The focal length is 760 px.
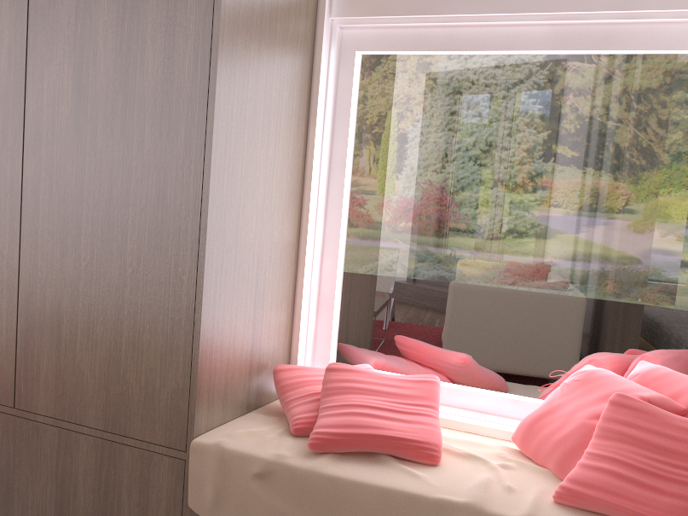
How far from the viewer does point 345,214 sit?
8.98ft

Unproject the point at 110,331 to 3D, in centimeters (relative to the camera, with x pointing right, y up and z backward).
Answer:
(-71, -22, -227)

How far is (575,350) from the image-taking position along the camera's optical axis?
96.4 inches

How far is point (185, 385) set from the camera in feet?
7.14

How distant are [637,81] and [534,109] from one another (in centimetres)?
31

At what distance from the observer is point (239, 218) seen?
89.9 inches

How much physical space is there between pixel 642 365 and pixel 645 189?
53cm

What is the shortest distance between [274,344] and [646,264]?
48.1 inches

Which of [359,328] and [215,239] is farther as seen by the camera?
[359,328]

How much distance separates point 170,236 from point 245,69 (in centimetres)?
54

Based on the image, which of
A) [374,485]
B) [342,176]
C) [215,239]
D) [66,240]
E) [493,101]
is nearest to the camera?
[374,485]

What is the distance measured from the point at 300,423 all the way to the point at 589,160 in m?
1.21

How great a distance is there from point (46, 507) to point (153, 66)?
1448 mm

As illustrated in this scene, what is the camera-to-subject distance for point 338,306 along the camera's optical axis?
276cm

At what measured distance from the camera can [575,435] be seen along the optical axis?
207 centimetres

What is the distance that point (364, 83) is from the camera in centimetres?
269

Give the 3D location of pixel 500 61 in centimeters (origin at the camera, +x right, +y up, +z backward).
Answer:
(51, 64, -250)

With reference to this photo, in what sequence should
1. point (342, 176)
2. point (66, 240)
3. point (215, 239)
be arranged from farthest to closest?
1. point (342, 176)
2. point (66, 240)
3. point (215, 239)

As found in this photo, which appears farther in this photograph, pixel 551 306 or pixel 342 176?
pixel 342 176

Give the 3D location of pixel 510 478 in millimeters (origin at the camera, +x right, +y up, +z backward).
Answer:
(454, -602, -2066)

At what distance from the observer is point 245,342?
2.40 metres

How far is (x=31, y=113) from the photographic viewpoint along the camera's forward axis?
7.73ft

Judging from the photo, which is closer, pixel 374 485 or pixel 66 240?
pixel 374 485
